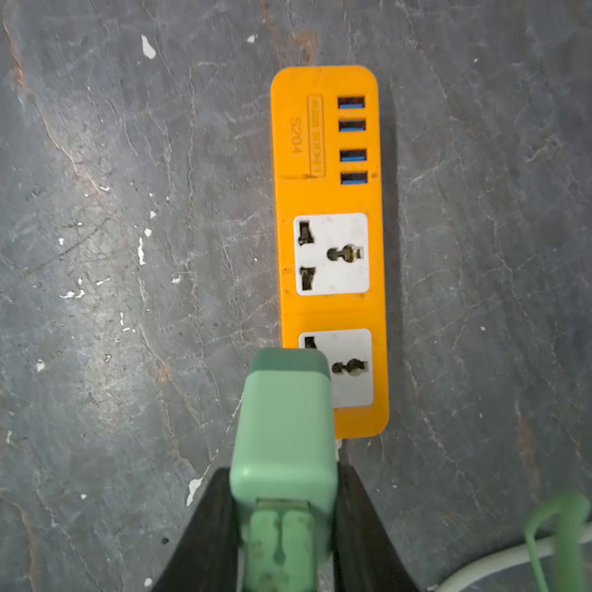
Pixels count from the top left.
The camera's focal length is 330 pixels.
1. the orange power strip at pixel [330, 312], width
Approx. 49 mm.
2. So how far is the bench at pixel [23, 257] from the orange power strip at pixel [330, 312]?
Approx. 162 mm.
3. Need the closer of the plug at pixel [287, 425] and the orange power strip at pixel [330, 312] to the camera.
The plug.
